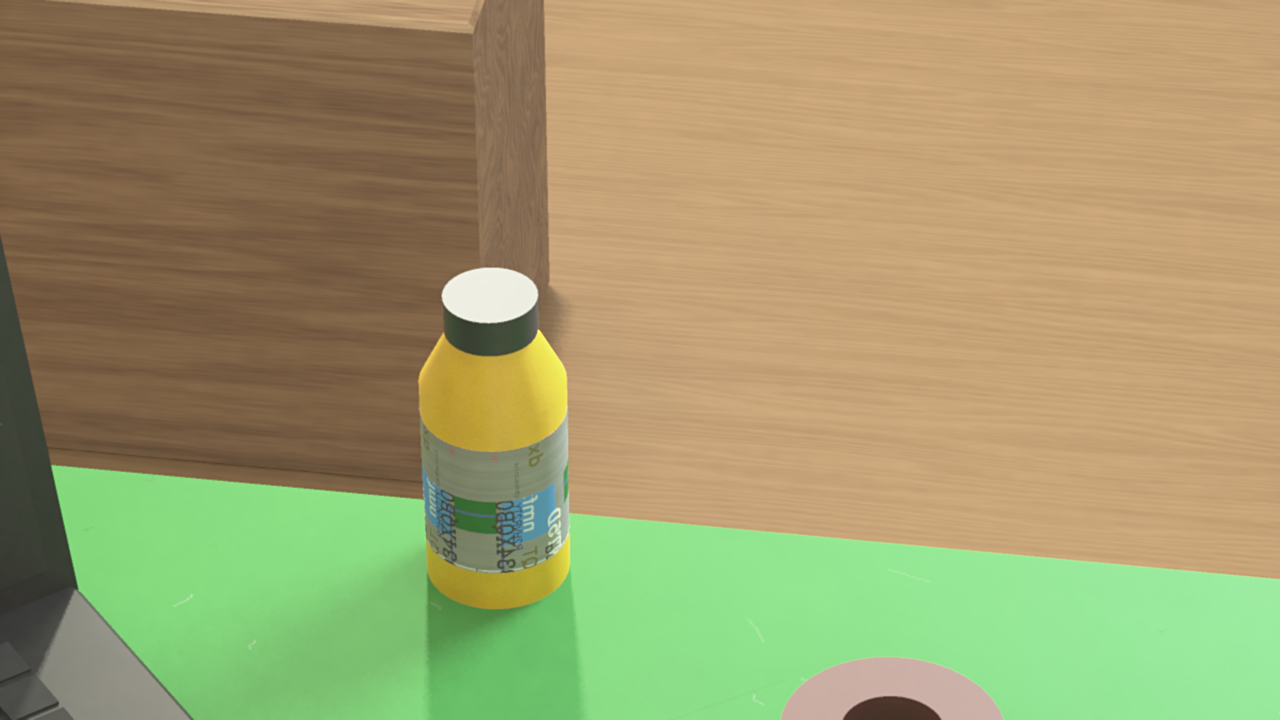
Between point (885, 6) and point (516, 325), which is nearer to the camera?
point (516, 325)

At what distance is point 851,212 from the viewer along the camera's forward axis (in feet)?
10.087

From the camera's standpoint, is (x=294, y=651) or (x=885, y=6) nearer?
(x=294, y=651)

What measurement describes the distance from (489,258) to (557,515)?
1448 millimetres

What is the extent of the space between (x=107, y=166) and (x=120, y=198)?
0.026 meters

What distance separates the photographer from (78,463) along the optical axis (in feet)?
9.241

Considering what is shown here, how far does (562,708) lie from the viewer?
1237 mm

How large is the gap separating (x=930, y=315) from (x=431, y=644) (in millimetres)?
1728

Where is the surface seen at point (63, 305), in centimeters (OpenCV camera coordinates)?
(-40.3, -3.8, 274.8)

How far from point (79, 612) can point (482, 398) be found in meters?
0.149

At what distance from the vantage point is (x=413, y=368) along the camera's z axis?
2734mm

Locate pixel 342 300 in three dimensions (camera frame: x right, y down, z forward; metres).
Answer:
(-0.205, -0.041, 2.709)

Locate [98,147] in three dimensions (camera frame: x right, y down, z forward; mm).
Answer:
(-367, -144, 2664)

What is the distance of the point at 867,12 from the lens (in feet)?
10.890

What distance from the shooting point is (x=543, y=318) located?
296.0 centimetres

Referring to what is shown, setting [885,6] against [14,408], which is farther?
[885,6]

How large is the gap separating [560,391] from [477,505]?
46mm

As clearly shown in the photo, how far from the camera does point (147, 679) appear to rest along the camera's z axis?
1230 millimetres

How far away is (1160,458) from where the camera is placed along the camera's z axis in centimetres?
281.8

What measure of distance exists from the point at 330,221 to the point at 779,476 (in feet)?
1.247

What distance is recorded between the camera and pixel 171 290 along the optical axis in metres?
2.726
